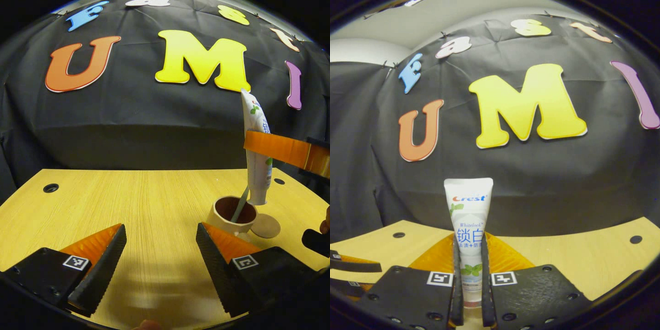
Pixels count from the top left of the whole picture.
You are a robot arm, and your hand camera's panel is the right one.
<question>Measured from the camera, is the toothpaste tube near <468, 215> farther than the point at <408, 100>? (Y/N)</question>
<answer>N</answer>
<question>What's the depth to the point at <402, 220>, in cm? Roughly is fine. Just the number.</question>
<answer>66</answer>
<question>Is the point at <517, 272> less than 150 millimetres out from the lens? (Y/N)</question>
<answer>Y</answer>
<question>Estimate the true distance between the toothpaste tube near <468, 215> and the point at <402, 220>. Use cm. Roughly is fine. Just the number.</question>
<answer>80</answer>
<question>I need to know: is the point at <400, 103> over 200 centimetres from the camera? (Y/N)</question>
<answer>N</answer>
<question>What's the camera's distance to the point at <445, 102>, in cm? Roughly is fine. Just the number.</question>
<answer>56</answer>
